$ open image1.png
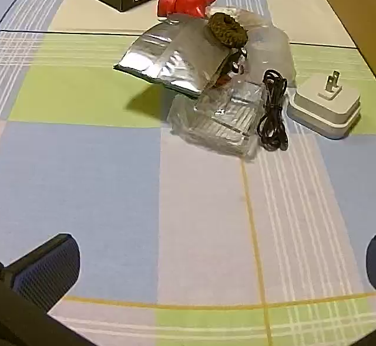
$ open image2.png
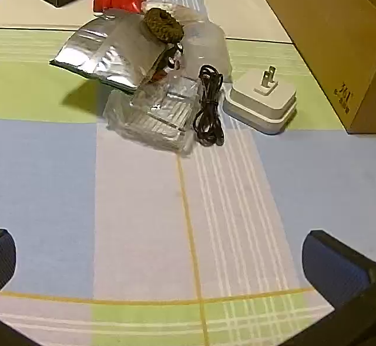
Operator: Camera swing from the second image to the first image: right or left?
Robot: Left.
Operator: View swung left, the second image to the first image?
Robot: Yes.
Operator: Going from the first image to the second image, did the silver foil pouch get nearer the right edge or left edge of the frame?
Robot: Left edge.
